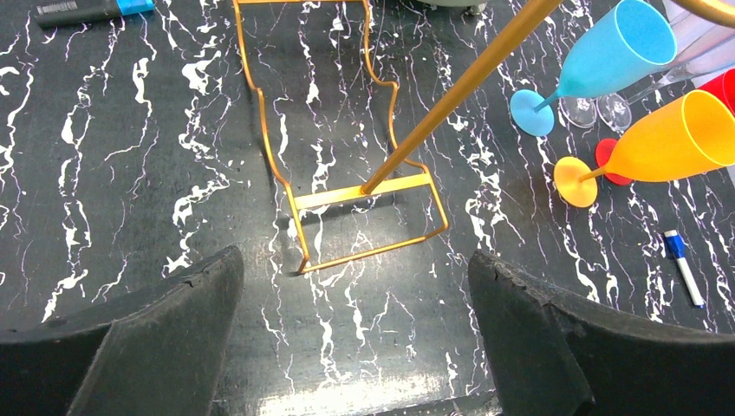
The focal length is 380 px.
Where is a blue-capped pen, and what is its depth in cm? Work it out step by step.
Location: (674, 243)
Opposite edges: (669, 231), (703, 305)
Apparent span = √((703 - 669)² + (305 - 231)²) = 81 px
Physical span ≈ 11.0 cm
Distance from the camera = focal length · physical span / apparent span = 380 · 11.0 / 81 = 51.6 cm
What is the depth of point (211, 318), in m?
0.12
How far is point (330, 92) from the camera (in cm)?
44.1
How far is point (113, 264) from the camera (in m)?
0.33
